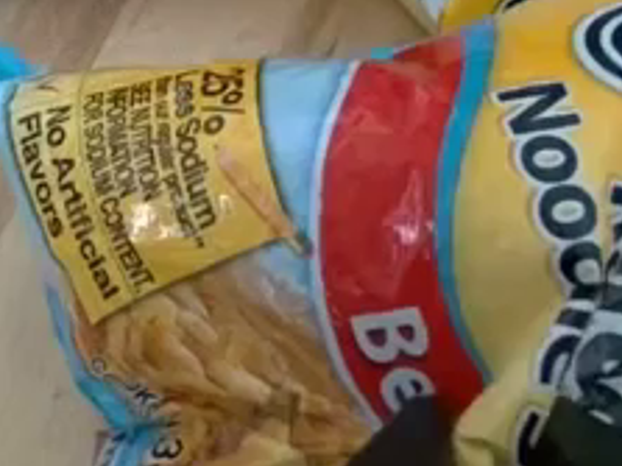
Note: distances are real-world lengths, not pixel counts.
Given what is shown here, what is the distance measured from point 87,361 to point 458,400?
0.164 feet

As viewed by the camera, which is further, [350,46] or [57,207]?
[350,46]

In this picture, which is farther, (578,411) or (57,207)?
(57,207)

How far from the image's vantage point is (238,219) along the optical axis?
11.1cm

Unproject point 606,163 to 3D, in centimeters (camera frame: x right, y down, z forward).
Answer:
(3.3, -0.8, 9.9)

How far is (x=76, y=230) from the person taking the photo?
0.392ft

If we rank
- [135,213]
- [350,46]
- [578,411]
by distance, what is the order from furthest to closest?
1. [350,46]
2. [135,213]
3. [578,411]

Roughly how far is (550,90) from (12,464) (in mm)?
104

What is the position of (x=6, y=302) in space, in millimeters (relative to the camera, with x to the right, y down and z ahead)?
(-53, 13, 165)

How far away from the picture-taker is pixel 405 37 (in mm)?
183

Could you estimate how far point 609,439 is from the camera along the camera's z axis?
87 millimetres

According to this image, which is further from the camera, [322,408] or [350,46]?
[350,46]

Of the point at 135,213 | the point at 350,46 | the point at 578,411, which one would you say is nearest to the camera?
the point at 578,411

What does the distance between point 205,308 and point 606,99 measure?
0.178 feet

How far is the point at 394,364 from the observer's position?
0.104 metres

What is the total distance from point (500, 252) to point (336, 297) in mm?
20

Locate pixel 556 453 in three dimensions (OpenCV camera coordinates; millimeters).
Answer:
(24, 22, 87)

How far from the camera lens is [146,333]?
11.6 centimetres

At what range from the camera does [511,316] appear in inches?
3.89

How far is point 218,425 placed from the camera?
115mm

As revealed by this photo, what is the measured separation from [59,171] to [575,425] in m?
0.072

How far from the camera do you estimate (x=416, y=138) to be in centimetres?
10.6

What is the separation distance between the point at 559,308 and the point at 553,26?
0.119ft
